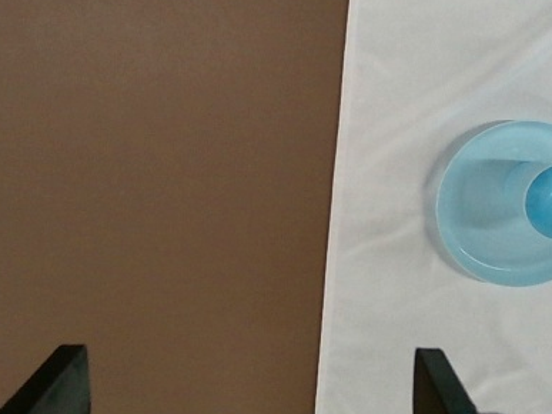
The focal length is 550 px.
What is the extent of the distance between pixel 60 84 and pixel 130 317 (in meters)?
0.281

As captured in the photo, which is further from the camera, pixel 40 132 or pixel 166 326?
pixel 166 326

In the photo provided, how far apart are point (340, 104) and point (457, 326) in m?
0.291

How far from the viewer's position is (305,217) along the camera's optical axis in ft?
2.059

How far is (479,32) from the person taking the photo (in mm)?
571

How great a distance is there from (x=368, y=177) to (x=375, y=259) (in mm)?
95

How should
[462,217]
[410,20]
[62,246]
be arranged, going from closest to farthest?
[410,20] < [462,217] < [62,246]

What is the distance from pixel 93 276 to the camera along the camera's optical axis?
0.659m

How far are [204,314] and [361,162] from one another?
0.256 metres

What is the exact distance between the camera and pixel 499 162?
59.7 centimetres

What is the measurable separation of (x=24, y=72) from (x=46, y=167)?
0.358ft

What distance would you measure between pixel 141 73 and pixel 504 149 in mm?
405

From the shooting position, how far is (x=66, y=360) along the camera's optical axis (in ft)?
0.467

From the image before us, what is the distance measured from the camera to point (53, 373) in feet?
0.446

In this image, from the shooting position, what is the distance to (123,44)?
1.954 feet

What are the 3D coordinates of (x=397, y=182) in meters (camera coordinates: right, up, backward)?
(0.135, 0.028, -0.613)

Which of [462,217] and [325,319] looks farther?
[325,319]

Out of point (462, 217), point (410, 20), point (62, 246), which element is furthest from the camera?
point (62, 246)

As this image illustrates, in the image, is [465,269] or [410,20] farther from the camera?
[465,269]

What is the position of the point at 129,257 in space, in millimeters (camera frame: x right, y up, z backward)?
(-171, -58, -651)

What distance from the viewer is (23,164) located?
2.079 ft

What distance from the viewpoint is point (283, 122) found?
604 mm

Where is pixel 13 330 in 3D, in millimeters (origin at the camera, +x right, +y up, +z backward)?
(-318, -149, -683)
